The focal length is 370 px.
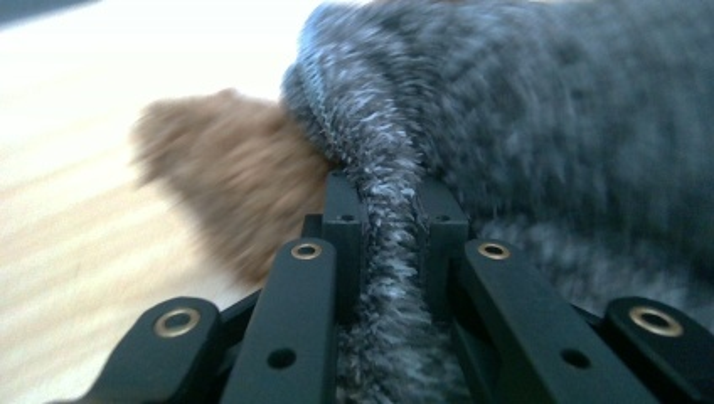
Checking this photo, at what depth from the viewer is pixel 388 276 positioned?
0.291ft

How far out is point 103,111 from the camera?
0.815ft

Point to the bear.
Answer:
(228,180)

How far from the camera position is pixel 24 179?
0.719 ft

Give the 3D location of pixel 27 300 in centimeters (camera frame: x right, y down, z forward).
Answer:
(-16.6, 4.9, 18.3)

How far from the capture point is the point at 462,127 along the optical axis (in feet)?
0.33

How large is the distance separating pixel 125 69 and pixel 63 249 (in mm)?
145

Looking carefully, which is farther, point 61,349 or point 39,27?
point 39,27

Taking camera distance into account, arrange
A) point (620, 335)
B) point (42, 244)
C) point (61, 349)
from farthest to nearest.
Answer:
point (42, 244) > point (61, 349) > point (620, 335)

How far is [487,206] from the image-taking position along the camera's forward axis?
0.10 meters

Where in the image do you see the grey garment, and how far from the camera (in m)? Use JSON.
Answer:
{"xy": [388, 244], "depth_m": 0.091}

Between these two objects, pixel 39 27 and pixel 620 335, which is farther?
pixel 39 27

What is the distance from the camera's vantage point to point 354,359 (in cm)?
8.4

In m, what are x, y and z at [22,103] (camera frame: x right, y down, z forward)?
(-0.230, -0.068, 0.249)

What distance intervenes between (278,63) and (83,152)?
14.5 centimetres

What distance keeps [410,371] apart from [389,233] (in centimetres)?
3.2

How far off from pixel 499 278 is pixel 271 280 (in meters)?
0.04

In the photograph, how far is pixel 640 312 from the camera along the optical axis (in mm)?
62

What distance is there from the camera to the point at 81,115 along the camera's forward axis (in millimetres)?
246
